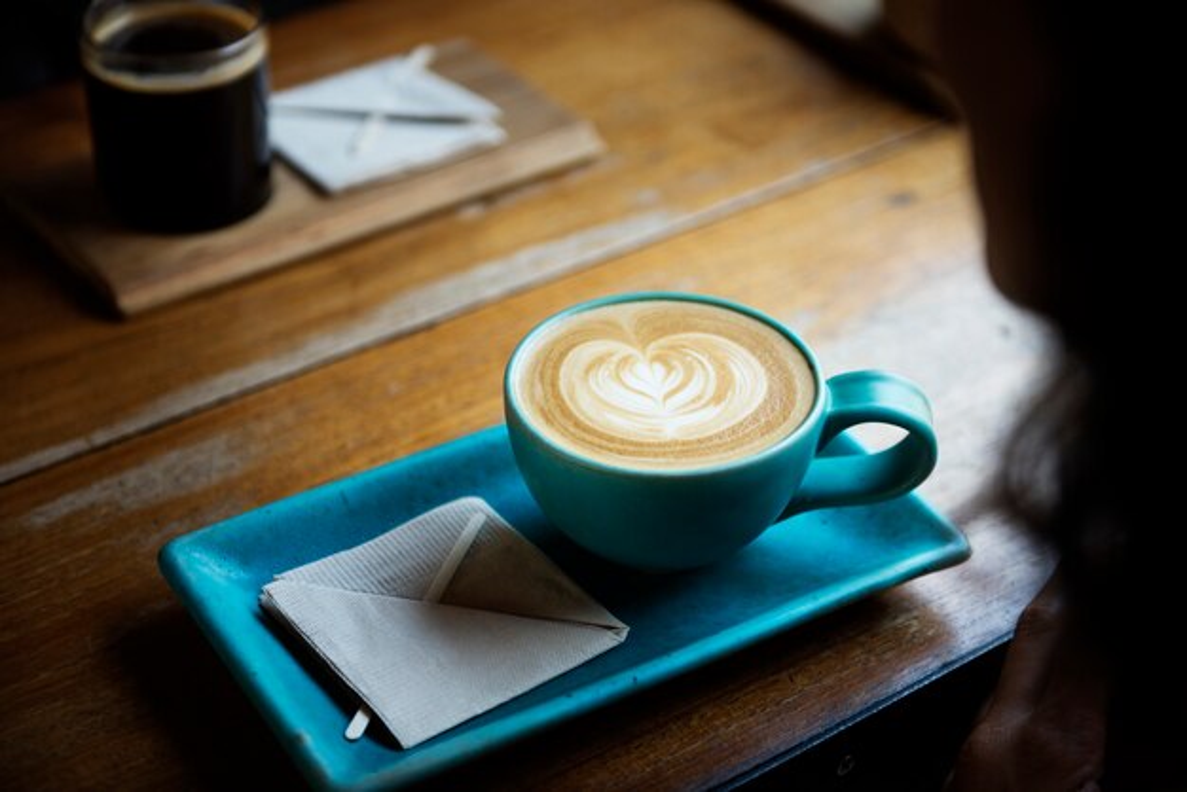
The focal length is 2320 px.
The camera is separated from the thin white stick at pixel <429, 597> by 27 in.
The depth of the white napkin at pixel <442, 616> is 27 in.
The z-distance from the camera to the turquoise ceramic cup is 26 in.
